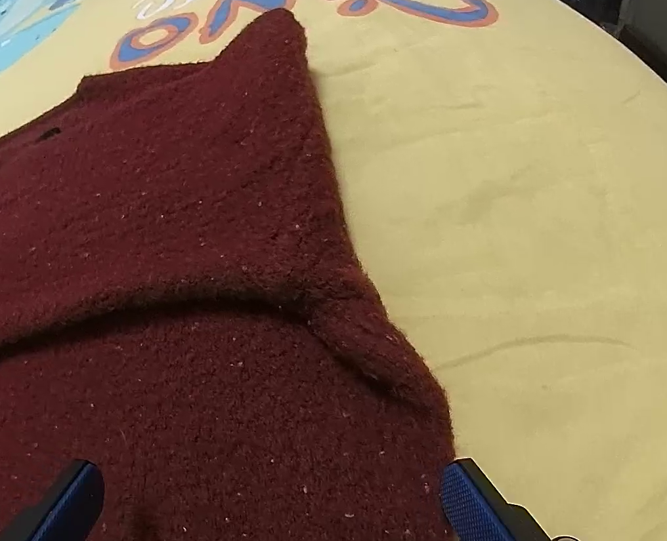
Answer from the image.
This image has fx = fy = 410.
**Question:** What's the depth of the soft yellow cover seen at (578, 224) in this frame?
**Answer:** 17.0cm from the camera.

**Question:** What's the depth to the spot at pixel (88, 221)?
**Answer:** The camera is 16.4cm from the spot at pixel (88, 221).

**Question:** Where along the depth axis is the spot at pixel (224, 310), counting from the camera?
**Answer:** Roughly 14.7cm.

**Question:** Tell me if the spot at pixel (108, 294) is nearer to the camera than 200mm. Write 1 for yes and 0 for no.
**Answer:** 1

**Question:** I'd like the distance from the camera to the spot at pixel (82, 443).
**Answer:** Its depth is about 12.1cm.

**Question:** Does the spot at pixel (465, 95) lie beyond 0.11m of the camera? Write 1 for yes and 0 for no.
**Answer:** 1

